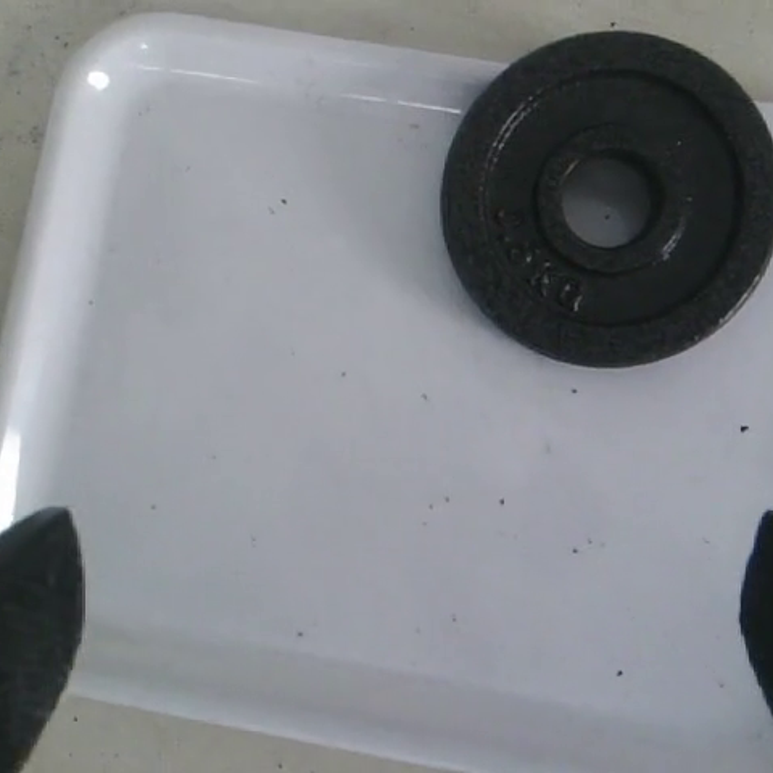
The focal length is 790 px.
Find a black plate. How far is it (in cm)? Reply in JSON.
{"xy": [612, 197], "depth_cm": 22.0}
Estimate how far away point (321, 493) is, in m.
0.226
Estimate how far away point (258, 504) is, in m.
0.226
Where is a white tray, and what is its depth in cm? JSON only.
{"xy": [316, 405], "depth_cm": 23.0}
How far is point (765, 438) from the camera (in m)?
0.224
